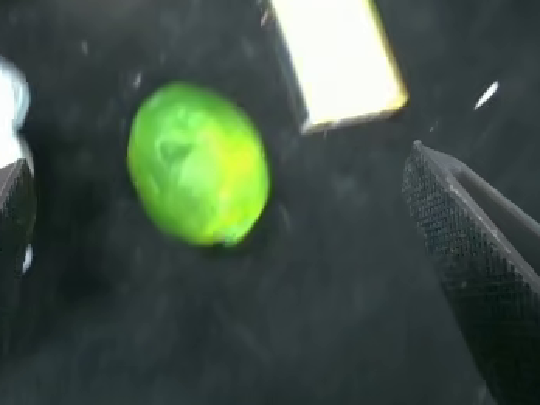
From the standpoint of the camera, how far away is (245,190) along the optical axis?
0.755 ft

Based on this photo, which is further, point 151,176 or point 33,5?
point 33,5

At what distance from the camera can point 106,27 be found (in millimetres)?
281

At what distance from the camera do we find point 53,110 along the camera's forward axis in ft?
0.85

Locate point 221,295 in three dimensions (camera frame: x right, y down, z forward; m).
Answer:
(-0.027, 0.050, 0.269)

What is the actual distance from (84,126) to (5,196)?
0.595ft

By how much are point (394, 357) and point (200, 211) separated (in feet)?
0.48

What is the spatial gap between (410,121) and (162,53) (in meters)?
0.16

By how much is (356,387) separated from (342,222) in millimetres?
90

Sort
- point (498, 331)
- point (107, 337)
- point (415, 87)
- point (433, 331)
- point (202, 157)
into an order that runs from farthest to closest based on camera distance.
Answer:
point (415, 87)
point (433, 331)
point (107, 337)
point (202, 157)
point (498, 331)

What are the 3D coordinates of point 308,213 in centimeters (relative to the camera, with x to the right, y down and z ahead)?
(2.0, 0.6, 29.8)

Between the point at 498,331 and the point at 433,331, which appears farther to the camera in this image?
the point at 433,331

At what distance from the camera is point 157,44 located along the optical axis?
29.0 centimetres

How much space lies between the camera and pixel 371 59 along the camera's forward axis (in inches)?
12.53

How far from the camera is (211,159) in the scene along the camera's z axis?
8.73 inches

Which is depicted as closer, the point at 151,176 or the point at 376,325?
the point at 151,176

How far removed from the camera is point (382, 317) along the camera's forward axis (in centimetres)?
29.9

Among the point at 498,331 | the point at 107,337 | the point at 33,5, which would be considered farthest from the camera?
the point at 33,5

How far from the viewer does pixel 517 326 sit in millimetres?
91

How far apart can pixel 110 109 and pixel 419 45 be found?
212 mm

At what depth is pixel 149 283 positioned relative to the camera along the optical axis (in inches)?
10.15

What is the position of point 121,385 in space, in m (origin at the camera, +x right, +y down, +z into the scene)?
(-0.073, 0.091, 0.242)

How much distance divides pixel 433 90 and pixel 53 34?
0.24 metres
